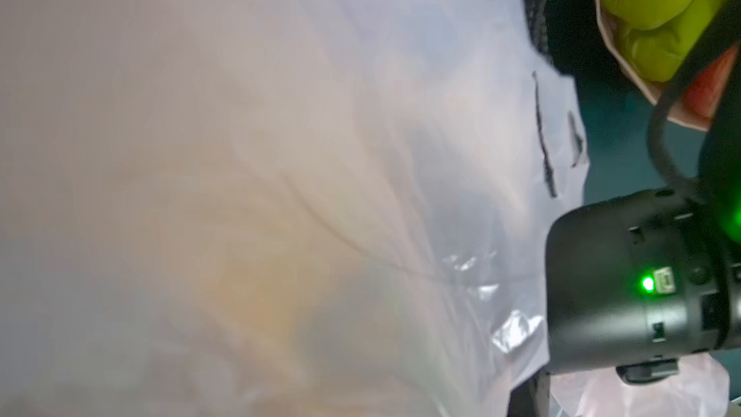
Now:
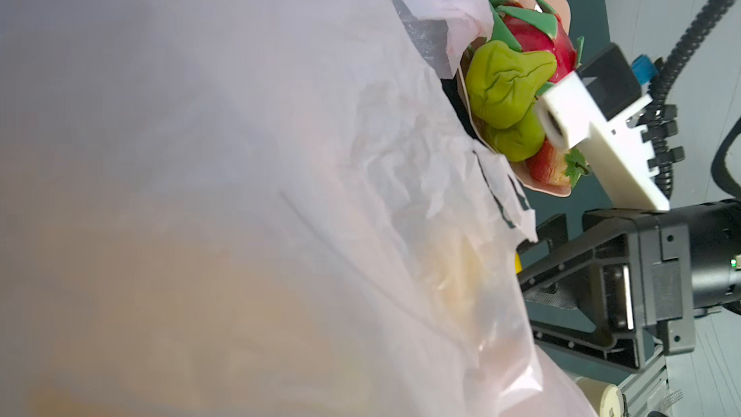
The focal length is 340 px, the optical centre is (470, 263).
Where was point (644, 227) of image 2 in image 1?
moved
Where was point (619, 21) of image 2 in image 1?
out of view
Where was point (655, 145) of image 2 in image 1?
moved
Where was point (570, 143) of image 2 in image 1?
moved
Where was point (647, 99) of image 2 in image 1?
moved
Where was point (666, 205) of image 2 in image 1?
moved
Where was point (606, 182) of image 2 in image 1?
moved
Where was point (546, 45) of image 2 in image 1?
out of view
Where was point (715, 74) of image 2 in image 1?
out of view
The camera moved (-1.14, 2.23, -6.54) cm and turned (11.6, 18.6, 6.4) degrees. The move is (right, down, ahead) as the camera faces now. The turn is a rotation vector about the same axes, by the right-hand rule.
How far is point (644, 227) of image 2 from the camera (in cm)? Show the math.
Match in image 1: it moved, so can't triangulate
Depth by eye ≈ 17.0 cm
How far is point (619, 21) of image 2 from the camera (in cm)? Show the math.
Match in image 1: out of view, so can't triangulate
Depth by eye ≈ 67.2 cm
